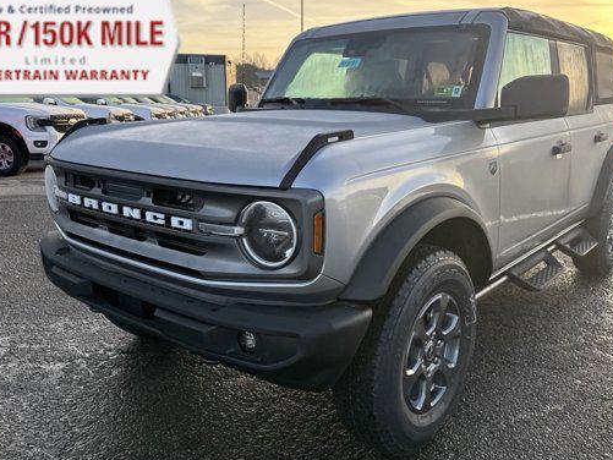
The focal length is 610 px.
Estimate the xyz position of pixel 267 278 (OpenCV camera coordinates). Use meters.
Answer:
(-0.14, 0.17, 2.19)

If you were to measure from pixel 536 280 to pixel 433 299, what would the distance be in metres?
1.41

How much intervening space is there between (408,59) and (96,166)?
1847mm

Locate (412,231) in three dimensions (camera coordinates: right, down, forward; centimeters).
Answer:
(41, 1, 237)

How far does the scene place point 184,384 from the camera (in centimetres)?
326

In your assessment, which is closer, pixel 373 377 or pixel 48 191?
pixel 373 377

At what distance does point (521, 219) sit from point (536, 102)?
819mm

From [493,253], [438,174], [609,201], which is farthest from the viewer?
[609,201]

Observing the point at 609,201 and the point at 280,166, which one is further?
the point at 609,201

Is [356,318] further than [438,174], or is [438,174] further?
[438,174]

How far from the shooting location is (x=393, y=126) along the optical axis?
277cm

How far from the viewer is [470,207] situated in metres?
2.83

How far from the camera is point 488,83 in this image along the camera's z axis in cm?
323

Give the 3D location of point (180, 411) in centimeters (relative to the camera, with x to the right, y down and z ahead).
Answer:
(-61, 89, 300)

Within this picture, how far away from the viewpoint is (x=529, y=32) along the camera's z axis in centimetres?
371

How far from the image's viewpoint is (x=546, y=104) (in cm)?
289

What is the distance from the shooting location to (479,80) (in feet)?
10.6

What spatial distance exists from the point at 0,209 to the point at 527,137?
7212 millimetres

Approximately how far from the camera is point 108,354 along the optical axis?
144 inches

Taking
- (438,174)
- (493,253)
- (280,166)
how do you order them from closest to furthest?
(280,166) < (438,174) < (493,253)

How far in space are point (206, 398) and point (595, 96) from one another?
12.3 feet

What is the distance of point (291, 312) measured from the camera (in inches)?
85.2

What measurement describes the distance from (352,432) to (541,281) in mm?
1804
